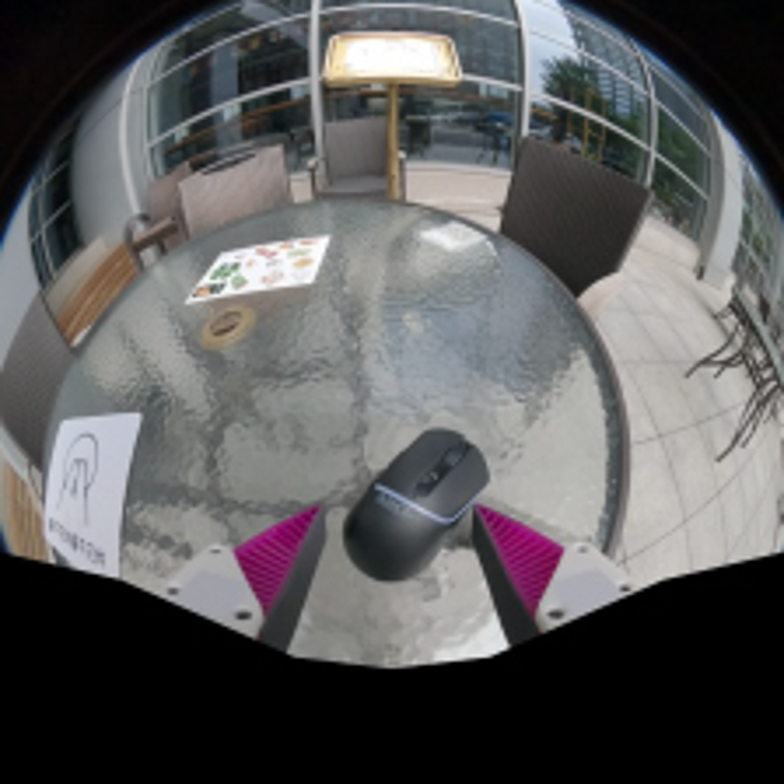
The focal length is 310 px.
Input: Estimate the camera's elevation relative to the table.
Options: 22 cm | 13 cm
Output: 22 cm
